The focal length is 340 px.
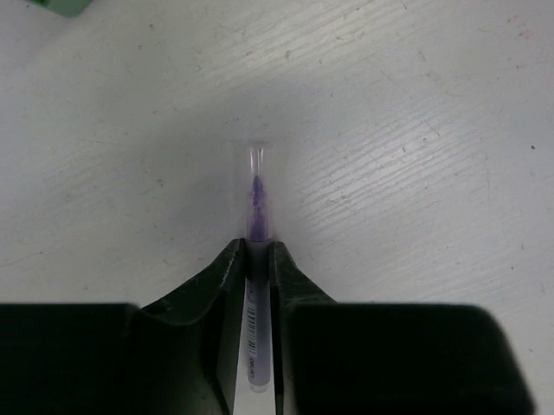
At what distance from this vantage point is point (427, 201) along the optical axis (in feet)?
0.472

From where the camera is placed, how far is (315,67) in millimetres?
128

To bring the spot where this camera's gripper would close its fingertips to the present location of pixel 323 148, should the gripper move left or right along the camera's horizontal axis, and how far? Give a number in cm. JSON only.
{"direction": "right", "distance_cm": 2.7}

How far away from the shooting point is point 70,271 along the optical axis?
0.155 m

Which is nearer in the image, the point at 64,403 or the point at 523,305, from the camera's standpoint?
the point at 64,403

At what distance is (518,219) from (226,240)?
0.419 ft

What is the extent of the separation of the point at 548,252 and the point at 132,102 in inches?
7.47

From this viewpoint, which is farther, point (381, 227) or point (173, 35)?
point (381, 227)

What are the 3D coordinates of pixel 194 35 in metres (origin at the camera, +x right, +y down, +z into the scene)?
(-0.028, -0.065, 0.125)

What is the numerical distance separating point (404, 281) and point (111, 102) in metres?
0.147

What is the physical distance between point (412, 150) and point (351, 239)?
44mm

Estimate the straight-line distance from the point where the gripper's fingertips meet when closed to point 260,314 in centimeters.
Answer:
2.9

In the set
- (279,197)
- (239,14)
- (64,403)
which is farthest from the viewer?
(279,197)

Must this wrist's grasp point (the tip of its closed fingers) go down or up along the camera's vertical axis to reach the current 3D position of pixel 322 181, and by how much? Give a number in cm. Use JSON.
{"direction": "up", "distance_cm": 2.9}

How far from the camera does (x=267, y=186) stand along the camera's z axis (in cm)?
14.2

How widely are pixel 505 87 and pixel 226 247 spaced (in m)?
0.125

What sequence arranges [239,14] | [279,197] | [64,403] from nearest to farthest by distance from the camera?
[64,403] < [239,14] < [279,197]

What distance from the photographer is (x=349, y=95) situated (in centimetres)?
13.1

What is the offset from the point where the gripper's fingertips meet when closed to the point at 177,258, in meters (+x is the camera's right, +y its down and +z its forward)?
(-0.037, 0.004, 0.003)

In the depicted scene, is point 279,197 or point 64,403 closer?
point 64,403

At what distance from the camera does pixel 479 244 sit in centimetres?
15.0

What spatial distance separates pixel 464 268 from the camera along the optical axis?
153mm

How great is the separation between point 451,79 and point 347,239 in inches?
2.94

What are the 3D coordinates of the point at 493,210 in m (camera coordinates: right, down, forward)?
(0.096, 0.000, 0.145)

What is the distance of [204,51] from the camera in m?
0.127

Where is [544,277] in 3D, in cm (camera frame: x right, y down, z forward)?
(12.6, 3.0, 15.4)

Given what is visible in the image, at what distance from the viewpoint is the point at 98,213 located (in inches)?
5.77
